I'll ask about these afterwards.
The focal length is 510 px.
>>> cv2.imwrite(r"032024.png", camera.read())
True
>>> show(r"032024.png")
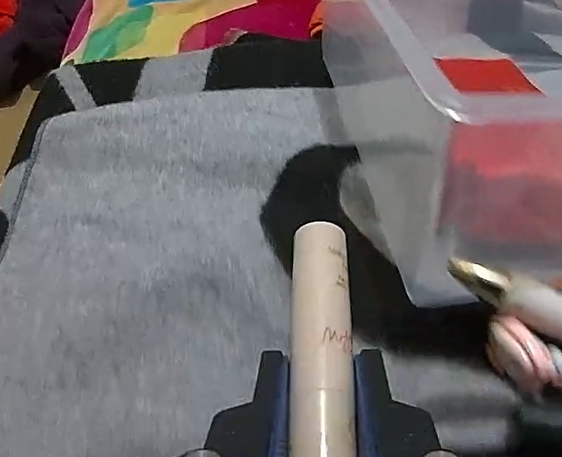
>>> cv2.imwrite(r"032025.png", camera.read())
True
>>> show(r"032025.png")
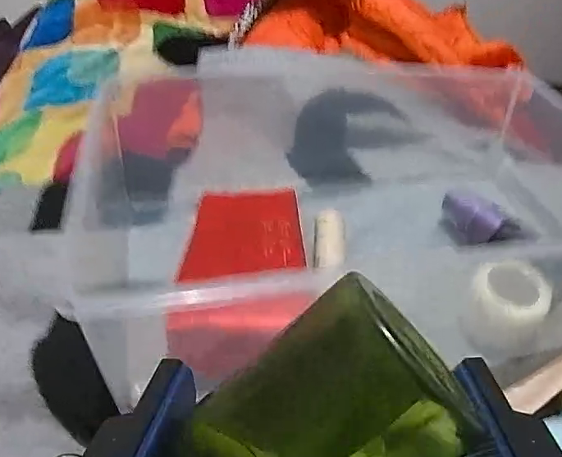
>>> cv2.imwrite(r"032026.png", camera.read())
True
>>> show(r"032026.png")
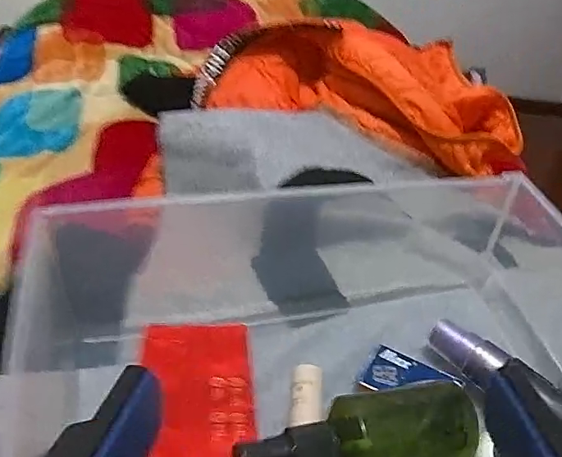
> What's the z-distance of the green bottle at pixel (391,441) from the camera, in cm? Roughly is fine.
17 cm
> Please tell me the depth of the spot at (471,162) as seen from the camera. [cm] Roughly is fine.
48 cm
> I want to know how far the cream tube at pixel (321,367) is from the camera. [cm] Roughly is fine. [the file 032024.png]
11 cm
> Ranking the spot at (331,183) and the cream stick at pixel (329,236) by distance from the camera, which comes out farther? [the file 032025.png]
The spot at (331,183)
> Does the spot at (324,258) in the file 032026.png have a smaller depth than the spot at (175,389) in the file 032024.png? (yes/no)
No
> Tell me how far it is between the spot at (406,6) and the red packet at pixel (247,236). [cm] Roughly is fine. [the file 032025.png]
45 cm
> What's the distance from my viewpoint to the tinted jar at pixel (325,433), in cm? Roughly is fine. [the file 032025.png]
8 cm
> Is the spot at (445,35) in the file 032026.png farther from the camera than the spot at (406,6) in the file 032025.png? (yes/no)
Yes
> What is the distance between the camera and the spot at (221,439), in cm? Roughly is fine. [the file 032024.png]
9 cm
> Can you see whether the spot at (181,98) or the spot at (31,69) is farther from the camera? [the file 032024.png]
The spot at (31,69)
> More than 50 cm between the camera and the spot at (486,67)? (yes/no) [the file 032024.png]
No
